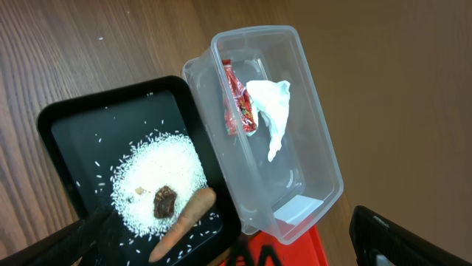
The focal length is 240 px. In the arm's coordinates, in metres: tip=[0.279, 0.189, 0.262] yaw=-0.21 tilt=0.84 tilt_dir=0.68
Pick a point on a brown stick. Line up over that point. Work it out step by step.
Brown stick: at (200, 203)
Spot straight below the gripper: (117, 185)
Gap right in the picture ≈ 0.108 m
Gap up in the picture ≈ -0.027 m
Picture right, in the arm's axes = (cos(yaw), sin(yaw)) = (cos(-0.21), sin(-0.21)) = (0.978, -0.208)
Picture up, in the arm's axes = (-sin(yaw), cos(yaw)) = (0.208, 0.978)
Move = gap right × picture right + gap up × picture up = 0.108 × (0.978, -0.208) + (-0.027) × (0.208, 0.978) = (0.100, -0.049) m
Goal = tip + move = (0.279, 0.189) + (0.100, -0.049) = (0.379, 0.140) m
Length of the move = √(0.100² + (-0.049)²) = 0.111 m
Lined up to begin with (within 0.02 m)? 0.111 ≥ 0.02, so no
